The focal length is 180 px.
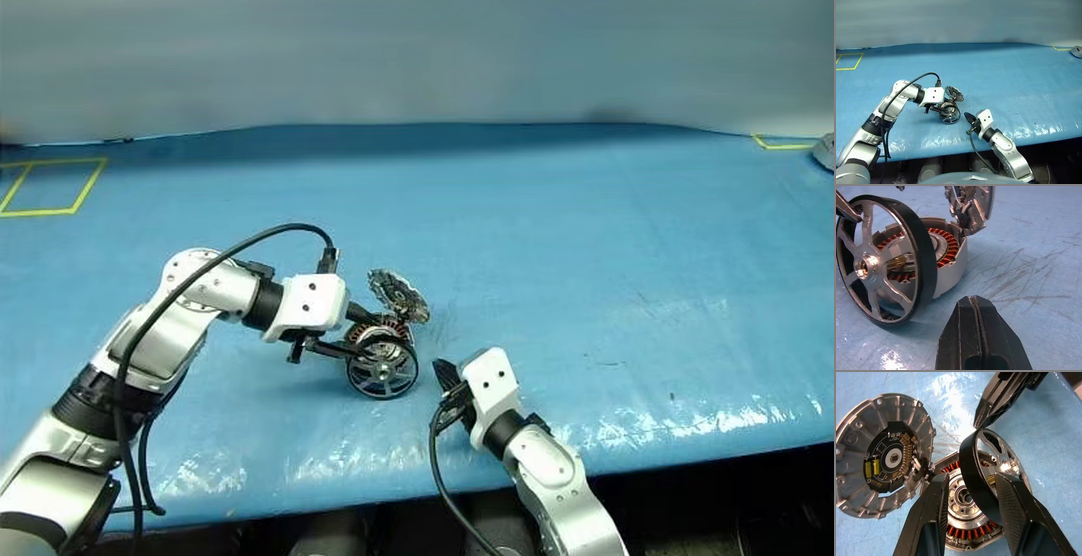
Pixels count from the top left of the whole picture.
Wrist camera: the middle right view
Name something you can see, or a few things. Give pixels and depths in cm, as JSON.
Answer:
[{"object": "spoked rotor", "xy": [877, 270], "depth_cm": 10.6}, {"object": "motor housing", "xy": [951, 266], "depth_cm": 12.3}]

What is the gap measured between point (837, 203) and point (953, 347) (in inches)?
4.08

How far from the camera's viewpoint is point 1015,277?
0.148 metres

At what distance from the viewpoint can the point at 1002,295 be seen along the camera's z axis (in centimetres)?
13.6

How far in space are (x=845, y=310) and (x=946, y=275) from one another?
0.293 ft

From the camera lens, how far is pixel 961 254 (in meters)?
0.134

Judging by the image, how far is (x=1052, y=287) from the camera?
138mm

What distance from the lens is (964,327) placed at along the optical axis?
0.227ft

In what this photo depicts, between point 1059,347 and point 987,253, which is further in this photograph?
point 987,253

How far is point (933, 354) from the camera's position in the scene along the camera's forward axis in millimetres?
108

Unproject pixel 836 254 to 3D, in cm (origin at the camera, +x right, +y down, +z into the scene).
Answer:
(-9.0, -1.7, 12.5)

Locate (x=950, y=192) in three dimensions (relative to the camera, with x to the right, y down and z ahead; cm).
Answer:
(-0.7, -7.2, 14.9)

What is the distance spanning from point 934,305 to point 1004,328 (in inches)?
2.96

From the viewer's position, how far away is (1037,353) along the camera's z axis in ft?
0.340

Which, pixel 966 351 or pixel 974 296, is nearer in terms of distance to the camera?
pixel 966 351

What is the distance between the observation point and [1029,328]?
0.115 m

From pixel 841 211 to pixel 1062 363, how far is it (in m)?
0.155

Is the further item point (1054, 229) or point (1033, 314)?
point (1054, 229)
